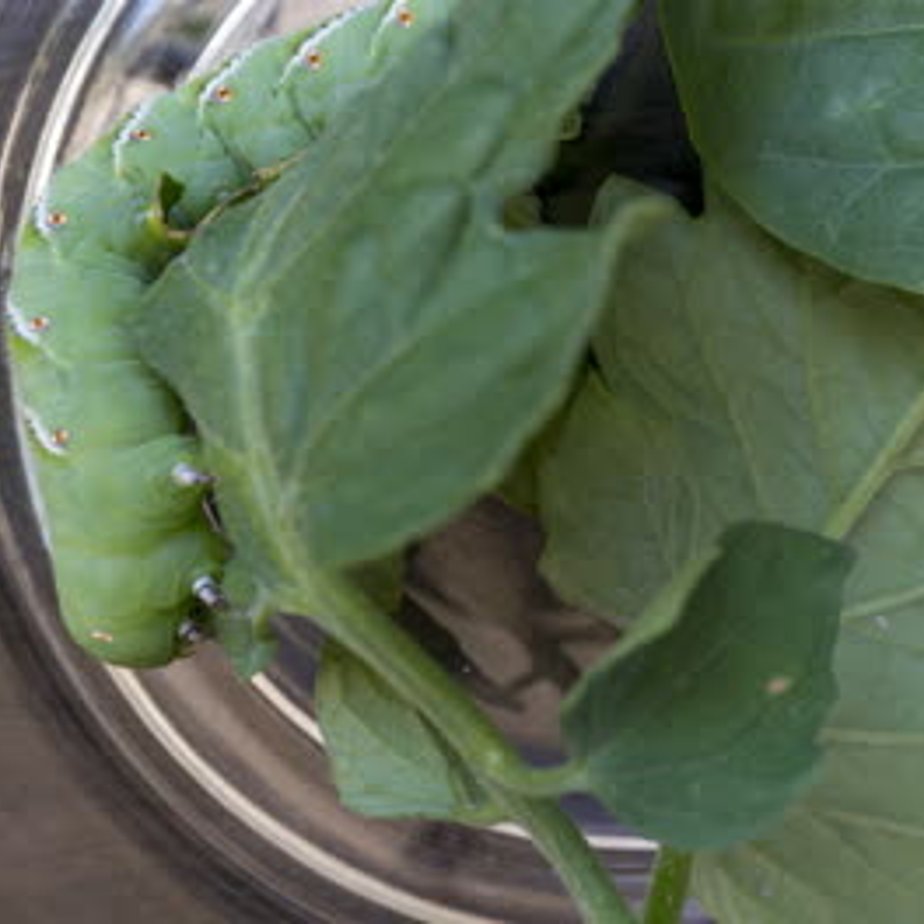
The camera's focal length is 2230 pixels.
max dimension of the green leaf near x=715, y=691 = 2.5 cm.
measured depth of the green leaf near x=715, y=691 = 16.7 cm.
